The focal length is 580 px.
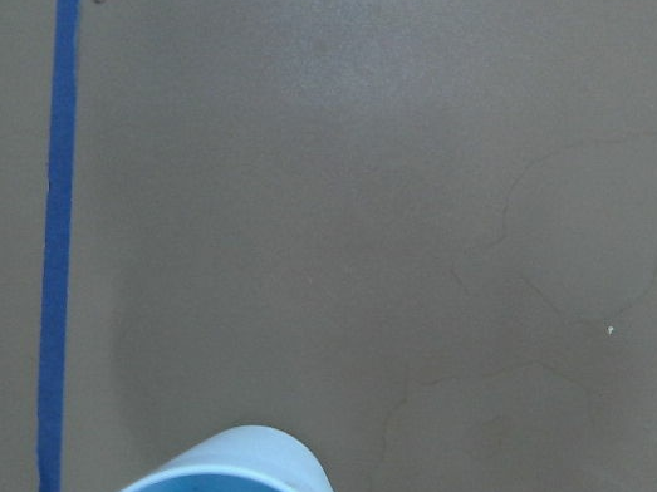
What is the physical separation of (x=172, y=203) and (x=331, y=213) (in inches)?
2.46

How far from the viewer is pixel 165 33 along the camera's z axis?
23.1 centimetres

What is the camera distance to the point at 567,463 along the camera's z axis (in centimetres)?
22.5

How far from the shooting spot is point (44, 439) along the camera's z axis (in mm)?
219

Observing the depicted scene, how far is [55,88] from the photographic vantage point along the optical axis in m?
0.23

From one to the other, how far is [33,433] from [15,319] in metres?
0.04

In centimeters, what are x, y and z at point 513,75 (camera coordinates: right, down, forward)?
(7.3, -6.8, 23.5)

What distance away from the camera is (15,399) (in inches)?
8.63

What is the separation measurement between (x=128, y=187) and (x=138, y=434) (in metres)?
0.10

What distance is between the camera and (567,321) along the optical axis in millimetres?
228

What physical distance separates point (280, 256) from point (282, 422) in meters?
0.06

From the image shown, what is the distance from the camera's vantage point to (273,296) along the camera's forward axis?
225 millimetres

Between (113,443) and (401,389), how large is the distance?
0.371 feet

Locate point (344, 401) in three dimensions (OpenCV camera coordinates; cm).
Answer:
(0.6, 6.0, 22.4)

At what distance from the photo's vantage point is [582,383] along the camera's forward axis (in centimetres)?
22.7

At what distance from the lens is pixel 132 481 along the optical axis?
21.9cm

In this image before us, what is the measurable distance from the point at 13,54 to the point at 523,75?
0.670ft

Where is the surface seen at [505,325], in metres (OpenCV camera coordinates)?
(0.069, 0.031, 0.228)
